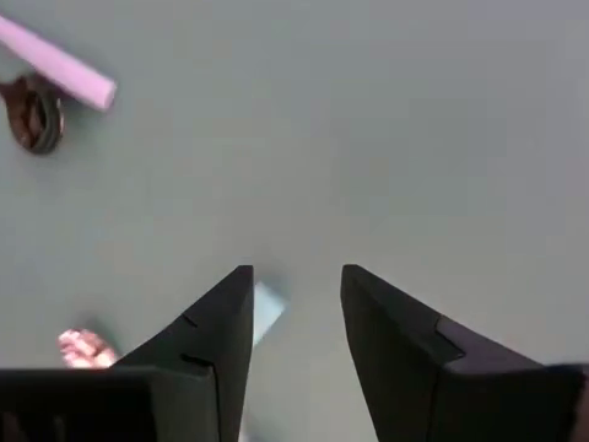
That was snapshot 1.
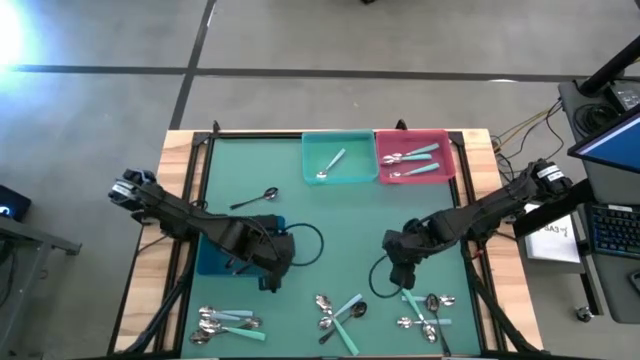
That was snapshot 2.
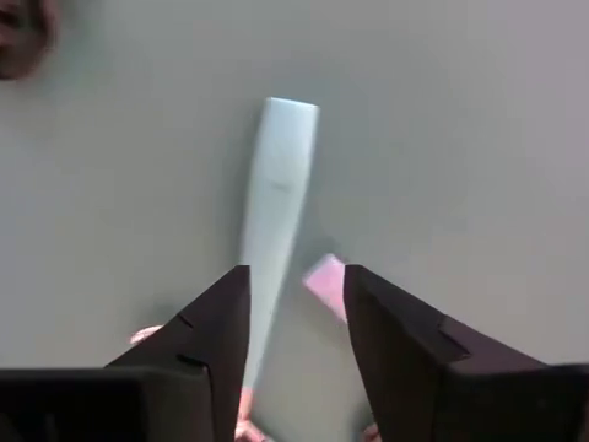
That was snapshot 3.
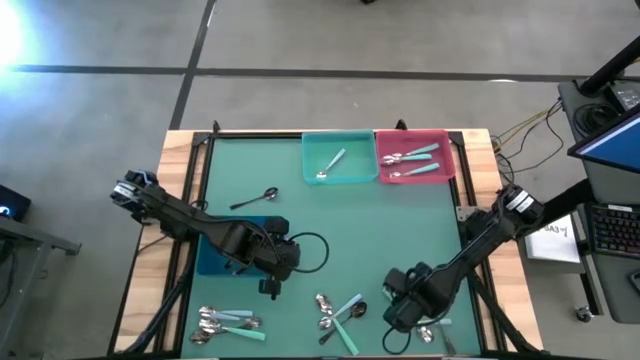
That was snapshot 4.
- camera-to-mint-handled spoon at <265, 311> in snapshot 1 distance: 0.191 m
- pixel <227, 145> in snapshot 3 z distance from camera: 0.139 m
